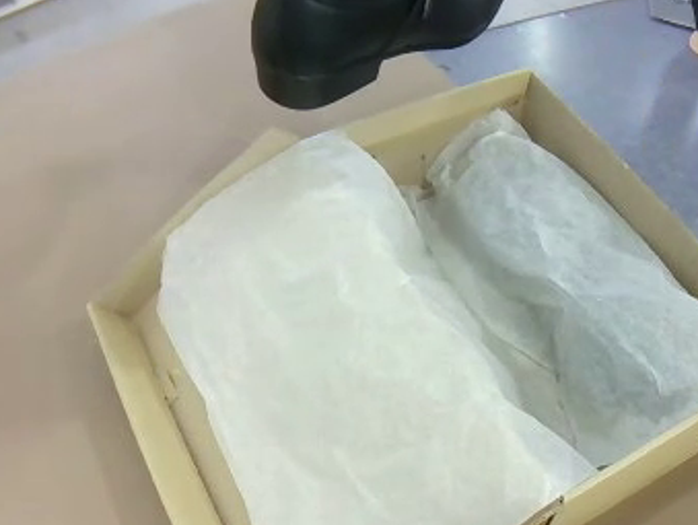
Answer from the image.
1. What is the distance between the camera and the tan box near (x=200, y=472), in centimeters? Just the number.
52.9
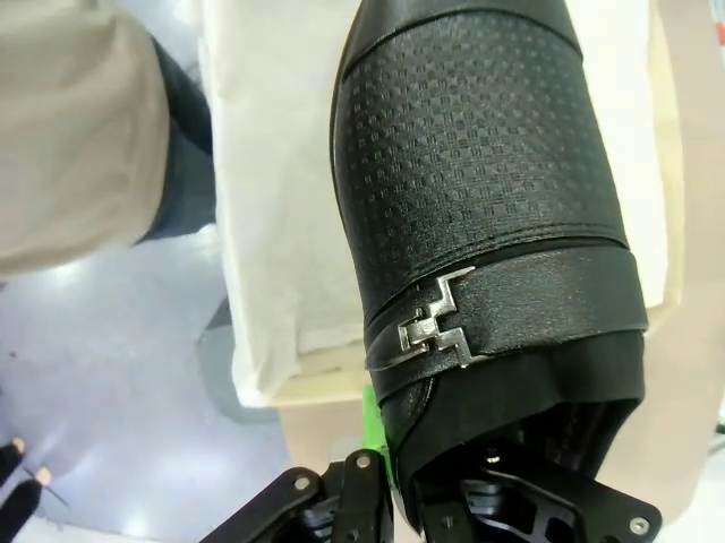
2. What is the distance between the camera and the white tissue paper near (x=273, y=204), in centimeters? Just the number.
29.5
